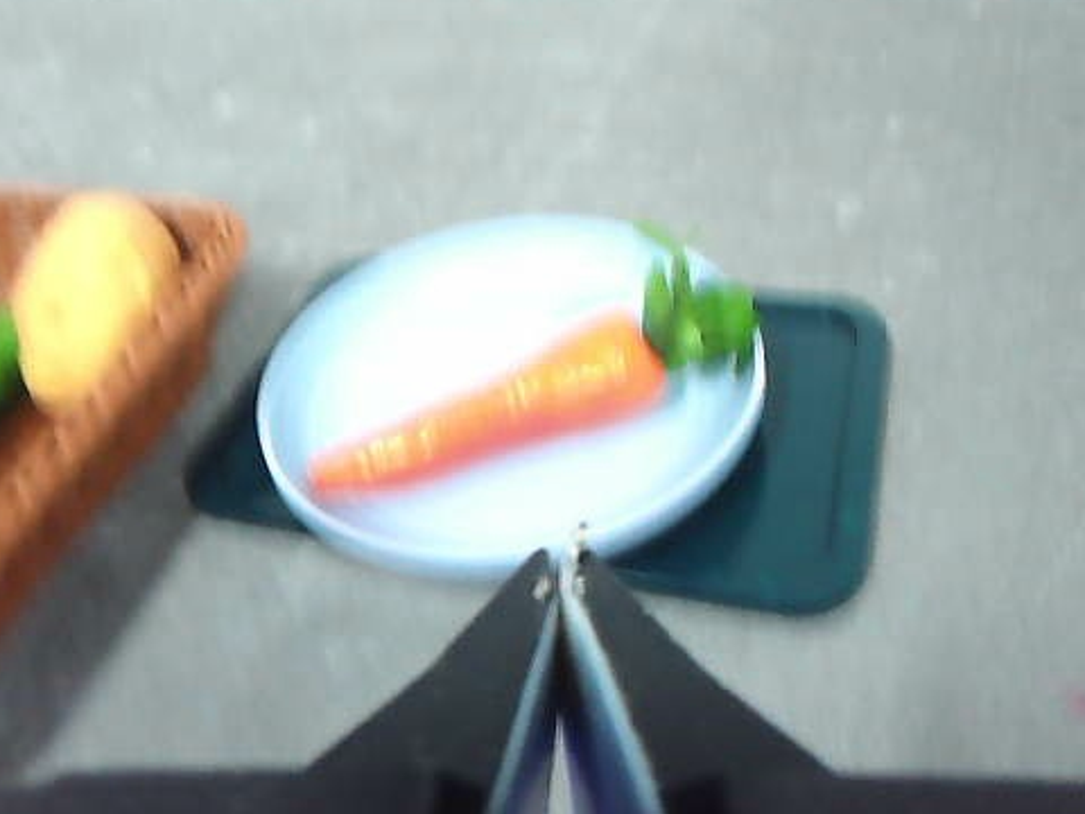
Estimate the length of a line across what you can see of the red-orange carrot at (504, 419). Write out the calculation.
Physical span: about 12.4 cm
Edge pixels: (354, 492), (652, 349)
Span in the image = sqrt((652 - 354)^2 + (492 - 349)^2) = 331 px
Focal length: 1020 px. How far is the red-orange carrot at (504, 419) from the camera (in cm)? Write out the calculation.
Depth = focal length * physical span / span in the image = 1020 * 12.4 / 331 = 38.2 cm
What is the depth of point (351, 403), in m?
0.42
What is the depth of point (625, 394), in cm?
38.5
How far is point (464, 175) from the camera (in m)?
0.58
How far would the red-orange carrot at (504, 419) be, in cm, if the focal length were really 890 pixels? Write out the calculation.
Depth = focal length * physical span / span in the image = 890 * 12.4 / 331 = 33.3 cm
